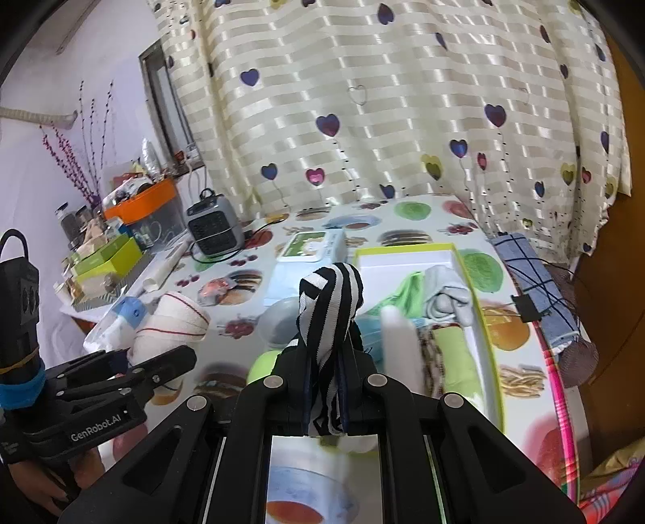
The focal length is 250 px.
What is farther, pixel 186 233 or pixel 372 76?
pixel 186 233

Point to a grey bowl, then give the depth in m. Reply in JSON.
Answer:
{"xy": [278, 318], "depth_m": 0.254}

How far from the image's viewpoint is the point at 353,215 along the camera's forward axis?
564 millimetres

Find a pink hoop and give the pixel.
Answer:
(558, 398)

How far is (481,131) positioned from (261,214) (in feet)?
2.18

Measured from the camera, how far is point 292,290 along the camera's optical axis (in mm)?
315

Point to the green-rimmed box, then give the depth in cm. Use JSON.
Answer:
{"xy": [489, 346], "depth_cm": 18.8}

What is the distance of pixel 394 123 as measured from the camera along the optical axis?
0.51 m

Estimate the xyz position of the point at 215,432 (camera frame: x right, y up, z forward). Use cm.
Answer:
(-3.3, -5.1, 6.1)

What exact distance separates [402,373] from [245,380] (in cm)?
18.3

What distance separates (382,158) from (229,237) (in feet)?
1.37

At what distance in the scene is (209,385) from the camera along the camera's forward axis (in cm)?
26.4

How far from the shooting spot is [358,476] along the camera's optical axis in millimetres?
154

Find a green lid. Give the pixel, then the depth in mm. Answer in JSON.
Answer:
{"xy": [262, 364], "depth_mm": 206}

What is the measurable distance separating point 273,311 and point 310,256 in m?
0.09

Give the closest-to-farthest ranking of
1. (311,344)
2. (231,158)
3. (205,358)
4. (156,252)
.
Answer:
1. (311,344)
2. (205,358)
3. (231,158)
4. (156,252)

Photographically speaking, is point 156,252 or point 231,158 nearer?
point 231,158

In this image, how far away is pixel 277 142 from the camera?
581 mm

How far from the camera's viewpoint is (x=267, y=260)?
1.575ft

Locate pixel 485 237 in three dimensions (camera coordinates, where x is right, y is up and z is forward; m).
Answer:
(0.300, 0.061, 0.379)

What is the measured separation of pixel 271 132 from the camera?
566 millimetres
